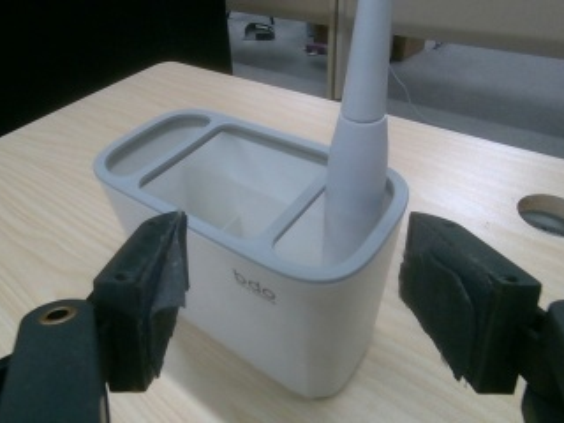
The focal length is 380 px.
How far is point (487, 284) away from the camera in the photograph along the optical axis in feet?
0.231

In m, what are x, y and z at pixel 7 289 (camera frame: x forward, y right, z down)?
(0.270, -0.202, 0.058)

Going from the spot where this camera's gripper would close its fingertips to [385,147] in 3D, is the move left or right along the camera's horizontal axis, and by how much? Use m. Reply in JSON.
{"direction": "right", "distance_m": 0.035}

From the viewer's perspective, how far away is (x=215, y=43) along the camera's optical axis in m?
1.169

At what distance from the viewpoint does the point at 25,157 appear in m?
0.398

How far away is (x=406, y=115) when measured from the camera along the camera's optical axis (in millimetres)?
1624

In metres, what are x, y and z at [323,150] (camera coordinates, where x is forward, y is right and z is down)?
(0.187, 0.020, -0.029)

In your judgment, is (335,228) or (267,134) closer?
(335,228)

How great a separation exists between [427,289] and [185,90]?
47.1 centimetres

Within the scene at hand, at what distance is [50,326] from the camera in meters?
0.058

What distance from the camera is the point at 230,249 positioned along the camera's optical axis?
143mm

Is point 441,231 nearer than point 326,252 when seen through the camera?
Yes

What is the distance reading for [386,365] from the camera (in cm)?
22.4

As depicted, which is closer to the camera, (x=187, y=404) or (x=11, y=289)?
(x=187, y=404)

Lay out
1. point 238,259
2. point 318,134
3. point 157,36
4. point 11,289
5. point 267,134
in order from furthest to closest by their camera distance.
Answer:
point 157,36, point 318,134, point 11,289, point 267,134, point 238,259

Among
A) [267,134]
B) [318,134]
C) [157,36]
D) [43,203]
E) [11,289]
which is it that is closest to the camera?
[267,134]

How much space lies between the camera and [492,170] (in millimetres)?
350

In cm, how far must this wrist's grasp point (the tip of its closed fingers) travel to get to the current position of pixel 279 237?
3.7

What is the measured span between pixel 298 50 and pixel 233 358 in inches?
80.66

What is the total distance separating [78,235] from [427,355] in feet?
0.896

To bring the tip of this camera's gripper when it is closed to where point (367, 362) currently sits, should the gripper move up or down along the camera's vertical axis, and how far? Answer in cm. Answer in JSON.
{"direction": "down", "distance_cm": 8.1}

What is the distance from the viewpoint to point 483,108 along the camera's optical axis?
64.77 inches

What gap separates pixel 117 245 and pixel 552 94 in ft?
6.490

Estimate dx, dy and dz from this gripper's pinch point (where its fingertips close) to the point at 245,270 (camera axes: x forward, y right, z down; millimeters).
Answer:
(34, -16, 16)

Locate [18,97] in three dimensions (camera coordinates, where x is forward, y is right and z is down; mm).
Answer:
(793, -571, -247)

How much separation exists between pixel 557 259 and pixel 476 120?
147.9 cm

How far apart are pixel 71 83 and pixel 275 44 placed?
145.8 centimetres
